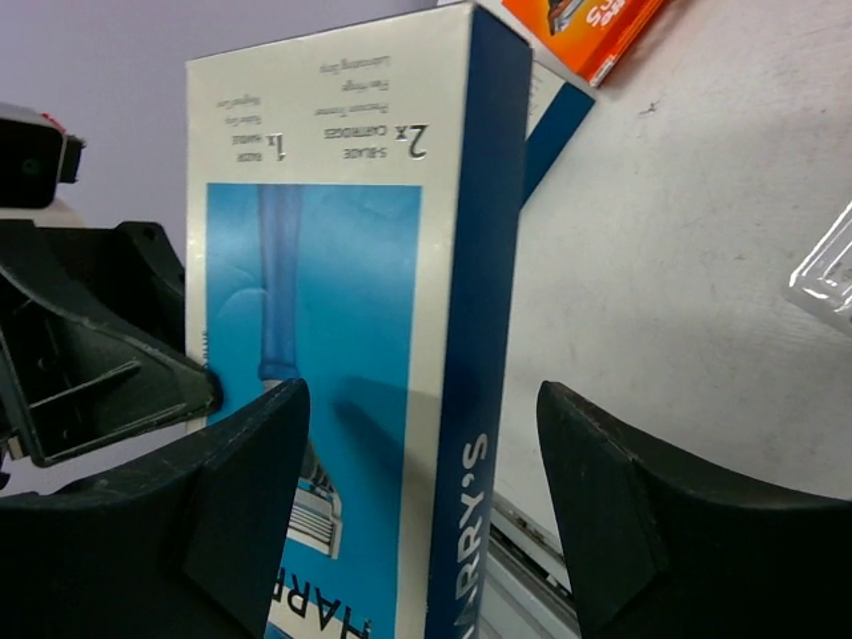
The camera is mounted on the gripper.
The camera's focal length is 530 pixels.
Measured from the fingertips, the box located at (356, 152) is 6.5cm away.
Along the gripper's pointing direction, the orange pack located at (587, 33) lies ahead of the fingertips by 32.4cm.
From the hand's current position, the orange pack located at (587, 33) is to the right.
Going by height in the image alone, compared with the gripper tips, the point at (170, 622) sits lower.
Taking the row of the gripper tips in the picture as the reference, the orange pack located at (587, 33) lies above it.
